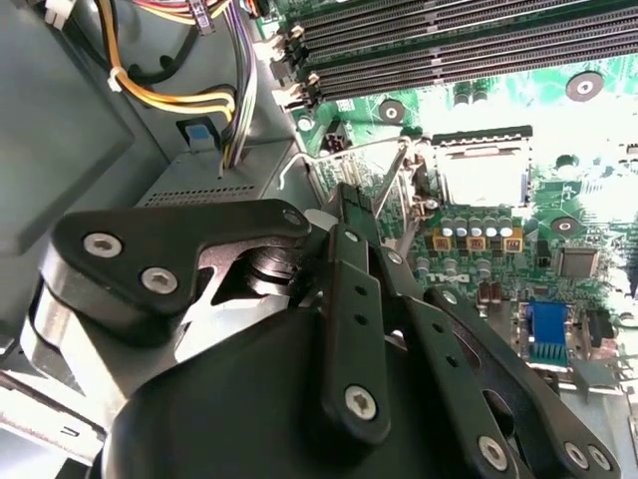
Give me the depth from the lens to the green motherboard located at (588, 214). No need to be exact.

0.19 m

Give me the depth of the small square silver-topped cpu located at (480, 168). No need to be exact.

0.18 m

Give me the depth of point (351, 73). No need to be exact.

0.17 m

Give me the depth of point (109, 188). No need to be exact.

0.23 m

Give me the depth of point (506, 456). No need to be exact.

0.07 m

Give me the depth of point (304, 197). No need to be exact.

0.23 m

